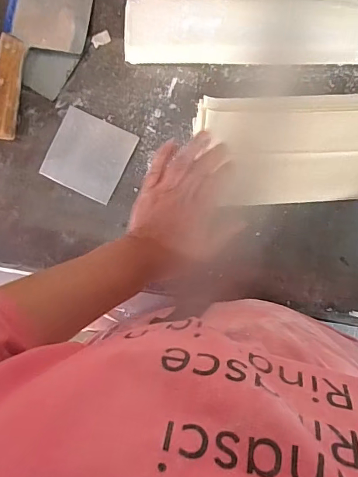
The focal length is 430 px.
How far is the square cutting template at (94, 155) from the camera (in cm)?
48.9
